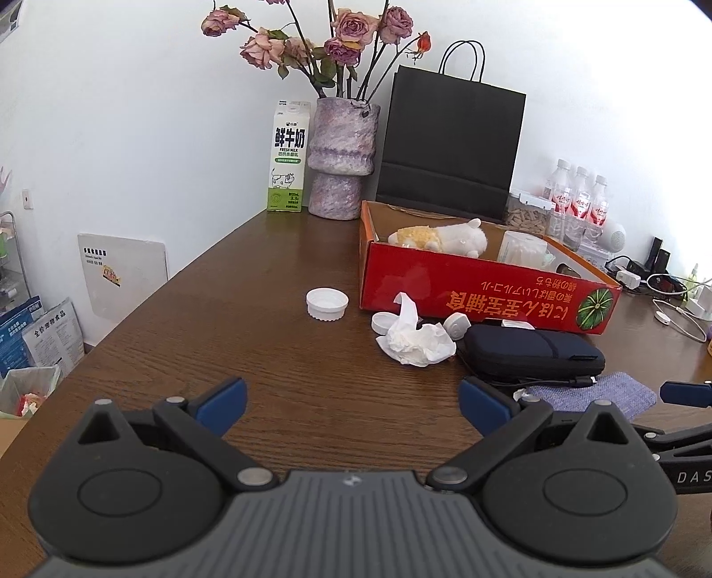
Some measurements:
Operator: How long would a straight line from the black paper bag near 450,142 to the big white ribbed lid near 327,303 be (cm)?
Robot: 43.4 centimetres.
Operator: Which lies at a shorter distance from the camera: the milk carton near 288,160 or the red cardboard box near 481,289?
Robot: The red cardboard box.
Operator: Which is more close to camera, the surface at 118,368 or the bench near 223,320?
Robot: The surface at 118,368.
Operator: Say the depth of the crumpled white tissue near 414,338. [cm]
Robot: 27.1 centimetres.
